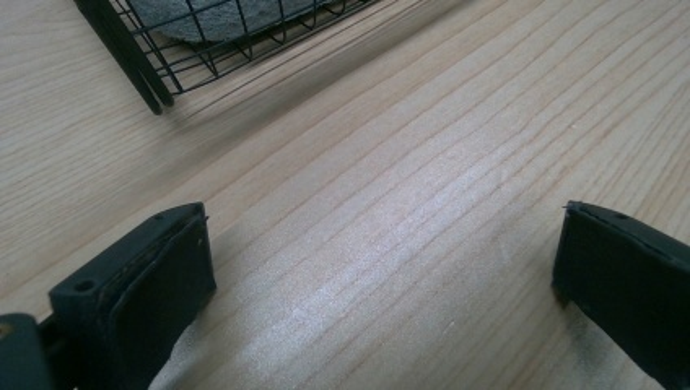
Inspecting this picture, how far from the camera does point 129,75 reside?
9.7cm

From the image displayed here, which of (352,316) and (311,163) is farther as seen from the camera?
(311,163)

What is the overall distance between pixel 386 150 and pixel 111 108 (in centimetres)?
9.9

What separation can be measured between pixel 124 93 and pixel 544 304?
15.3cm

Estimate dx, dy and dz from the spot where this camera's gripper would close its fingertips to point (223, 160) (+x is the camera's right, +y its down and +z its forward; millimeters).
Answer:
(-49, -19, 1)

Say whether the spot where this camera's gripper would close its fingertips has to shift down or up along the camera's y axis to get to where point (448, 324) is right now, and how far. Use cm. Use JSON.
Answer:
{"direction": "down", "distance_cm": 2.6}

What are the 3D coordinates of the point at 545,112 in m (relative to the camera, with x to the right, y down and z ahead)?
(0.069, -0.029, 0.121)

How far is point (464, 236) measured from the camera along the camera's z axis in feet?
0.33

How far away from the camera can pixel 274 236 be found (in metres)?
0.10

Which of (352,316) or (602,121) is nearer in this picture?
(352,316)

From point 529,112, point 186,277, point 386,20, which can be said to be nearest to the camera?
point 186,277

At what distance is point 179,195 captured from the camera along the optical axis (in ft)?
0.36

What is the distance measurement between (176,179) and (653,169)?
0.15m

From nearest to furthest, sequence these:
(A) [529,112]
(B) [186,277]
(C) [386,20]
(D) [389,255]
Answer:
(B) [186,277], (D) [389,255], (A) [529,112], (C) [386,20]

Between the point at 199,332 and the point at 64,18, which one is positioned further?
the point at 64,18

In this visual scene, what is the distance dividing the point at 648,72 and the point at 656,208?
58mm

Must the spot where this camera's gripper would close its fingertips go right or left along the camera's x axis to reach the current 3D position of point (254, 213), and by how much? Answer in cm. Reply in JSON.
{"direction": "left", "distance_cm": 3.7}

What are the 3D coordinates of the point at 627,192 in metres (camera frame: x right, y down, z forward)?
(0.086, -0.001, 0.107)

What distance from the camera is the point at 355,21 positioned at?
0.14m

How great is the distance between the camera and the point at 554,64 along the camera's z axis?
13.2 cm

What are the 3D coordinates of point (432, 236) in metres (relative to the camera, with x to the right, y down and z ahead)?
(0.025, 0.012, 0.102)

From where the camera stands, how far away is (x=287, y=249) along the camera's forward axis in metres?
0.10

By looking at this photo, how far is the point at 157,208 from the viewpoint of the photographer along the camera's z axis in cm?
10.7

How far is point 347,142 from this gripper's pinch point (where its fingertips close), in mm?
27

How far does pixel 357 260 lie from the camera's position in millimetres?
99

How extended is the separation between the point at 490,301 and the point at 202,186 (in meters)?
0.09
